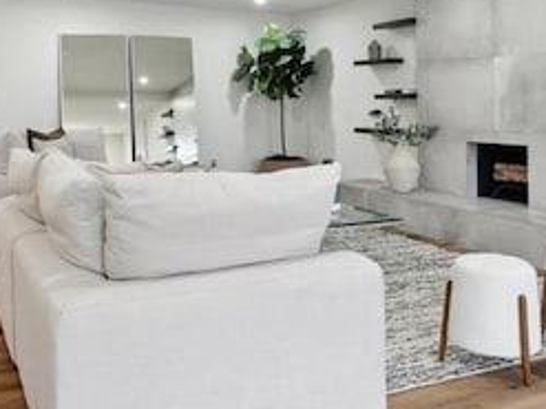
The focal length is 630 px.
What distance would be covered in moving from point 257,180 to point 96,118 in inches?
207

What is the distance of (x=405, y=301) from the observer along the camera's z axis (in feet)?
12.7

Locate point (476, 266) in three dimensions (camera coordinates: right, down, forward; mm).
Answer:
(860, 246, 2867)

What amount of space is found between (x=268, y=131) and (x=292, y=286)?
21.2ft

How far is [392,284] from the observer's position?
422 centimetres

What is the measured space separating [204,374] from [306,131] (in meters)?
6.61

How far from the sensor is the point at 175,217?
199 cm

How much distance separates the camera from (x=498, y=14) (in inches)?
210

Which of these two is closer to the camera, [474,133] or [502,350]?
[502,350]

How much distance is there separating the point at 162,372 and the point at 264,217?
580mm

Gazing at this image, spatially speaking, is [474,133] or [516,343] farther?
[474,133]

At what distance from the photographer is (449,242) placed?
537 cm

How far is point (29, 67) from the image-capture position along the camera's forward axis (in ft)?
21.9

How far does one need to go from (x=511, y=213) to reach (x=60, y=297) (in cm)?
404

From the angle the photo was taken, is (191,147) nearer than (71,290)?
No

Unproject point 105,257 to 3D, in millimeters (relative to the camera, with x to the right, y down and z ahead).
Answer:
(-549, 164, 2042)

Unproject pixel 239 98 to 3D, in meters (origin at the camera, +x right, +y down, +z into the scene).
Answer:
(-0.45, -1.41, 8.13)

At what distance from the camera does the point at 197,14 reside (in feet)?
25.0

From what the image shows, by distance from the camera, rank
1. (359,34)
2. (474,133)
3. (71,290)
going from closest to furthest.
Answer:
(71,290) → (474,133) → (359,34)

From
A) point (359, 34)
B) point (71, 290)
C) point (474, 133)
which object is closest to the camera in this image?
point (71, 290)

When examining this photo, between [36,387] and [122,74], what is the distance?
18.3 ft

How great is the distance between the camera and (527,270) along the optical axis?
287cm

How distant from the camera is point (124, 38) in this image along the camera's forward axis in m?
7.12
